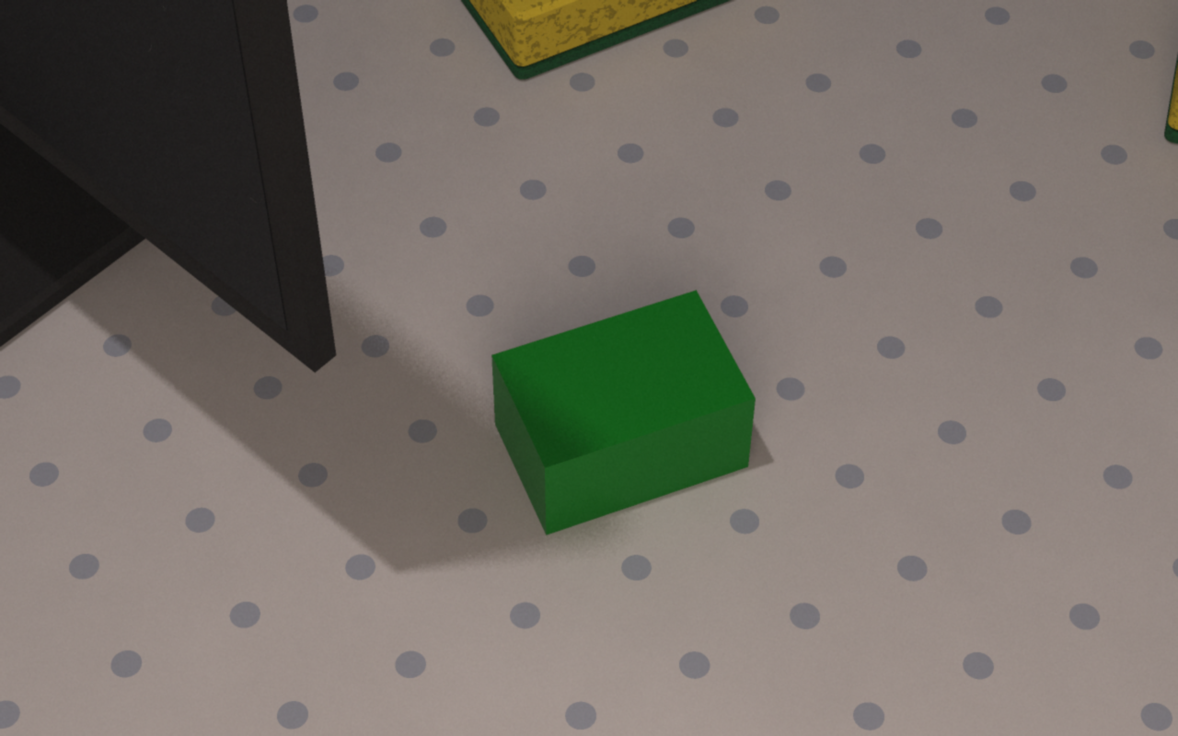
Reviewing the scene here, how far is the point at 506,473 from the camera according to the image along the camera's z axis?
736 mm

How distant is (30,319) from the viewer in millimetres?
766

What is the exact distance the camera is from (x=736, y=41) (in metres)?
0.85

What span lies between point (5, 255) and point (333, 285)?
109 millimetres

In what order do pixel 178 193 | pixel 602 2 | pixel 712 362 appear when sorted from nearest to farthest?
pixel 178 193 → pixel 712 362 → pixel 602 2

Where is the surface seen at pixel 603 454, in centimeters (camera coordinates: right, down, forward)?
(0.4, 2.6, 69.9)

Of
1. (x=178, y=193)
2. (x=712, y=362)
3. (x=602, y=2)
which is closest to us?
(x=178, y=193)

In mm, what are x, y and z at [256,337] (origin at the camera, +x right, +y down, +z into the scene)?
(-110, -10, 767)

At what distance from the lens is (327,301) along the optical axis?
0.61 metres

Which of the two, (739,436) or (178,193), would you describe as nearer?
(178,193)

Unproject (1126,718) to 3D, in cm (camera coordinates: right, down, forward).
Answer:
(15.9, 10.3, 68.5)

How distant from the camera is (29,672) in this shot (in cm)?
69.3

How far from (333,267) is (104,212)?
80 millimetres

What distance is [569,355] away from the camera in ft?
2.35

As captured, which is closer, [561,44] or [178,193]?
[178,193]

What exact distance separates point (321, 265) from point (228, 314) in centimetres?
18.4

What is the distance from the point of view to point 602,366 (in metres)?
0.71

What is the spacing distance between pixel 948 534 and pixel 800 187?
0.483 feet

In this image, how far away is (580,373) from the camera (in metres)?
0.71

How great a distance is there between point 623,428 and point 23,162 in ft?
0.80

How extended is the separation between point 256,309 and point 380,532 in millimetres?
119

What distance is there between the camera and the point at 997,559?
71.7cm

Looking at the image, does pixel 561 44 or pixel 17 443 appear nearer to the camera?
pixel 17 443
